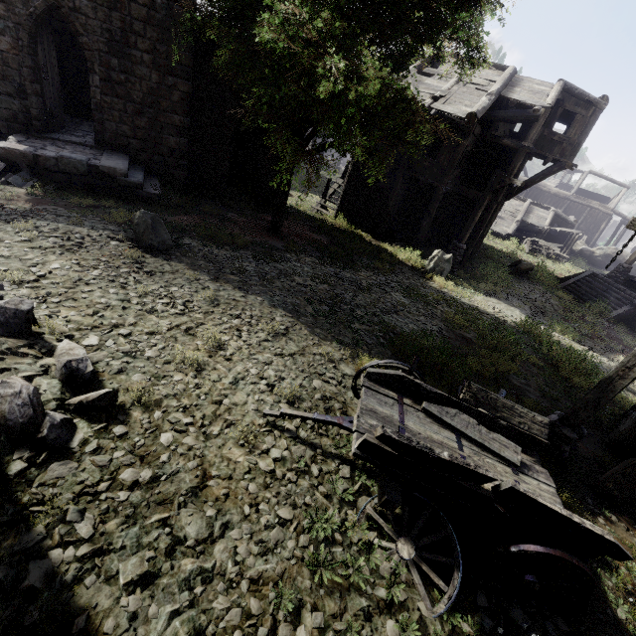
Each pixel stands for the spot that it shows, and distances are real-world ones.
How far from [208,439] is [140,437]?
0.78m

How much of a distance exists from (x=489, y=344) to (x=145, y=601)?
33.1 feet

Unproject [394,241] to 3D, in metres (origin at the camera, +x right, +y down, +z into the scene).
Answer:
(4.51, -4.51, 18.86)

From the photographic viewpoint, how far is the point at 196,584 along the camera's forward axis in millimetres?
2816

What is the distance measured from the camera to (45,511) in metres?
2.89

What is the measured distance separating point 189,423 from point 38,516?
161 centimetres

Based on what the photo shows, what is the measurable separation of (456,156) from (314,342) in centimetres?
1361

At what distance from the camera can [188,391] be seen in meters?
4.70

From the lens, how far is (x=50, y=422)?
3.35 m

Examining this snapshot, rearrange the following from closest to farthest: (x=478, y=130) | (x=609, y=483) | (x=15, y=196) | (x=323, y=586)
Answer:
(x=323, y=586), (x=609, y=483), (x=15, y=196), (x=478, y=130)

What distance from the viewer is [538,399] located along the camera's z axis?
8266mm

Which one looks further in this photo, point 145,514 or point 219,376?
point 219,376

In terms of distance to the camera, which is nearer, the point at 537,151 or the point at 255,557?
the point at 255,557

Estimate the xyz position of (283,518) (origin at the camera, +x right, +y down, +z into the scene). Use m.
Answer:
(-0.38, 2.23, 3.55)

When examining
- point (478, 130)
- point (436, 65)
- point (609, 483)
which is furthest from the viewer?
point (436, 65)

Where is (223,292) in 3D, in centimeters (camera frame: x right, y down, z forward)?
(-229, -61, 766)

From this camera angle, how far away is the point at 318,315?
822 cm

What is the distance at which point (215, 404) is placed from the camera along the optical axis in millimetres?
4633

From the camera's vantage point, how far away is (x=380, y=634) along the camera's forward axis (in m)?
2.96

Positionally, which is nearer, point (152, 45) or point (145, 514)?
point (145, 514)

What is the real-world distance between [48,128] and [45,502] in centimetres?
1455

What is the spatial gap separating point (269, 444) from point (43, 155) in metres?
12.4

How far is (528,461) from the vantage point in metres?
4.76
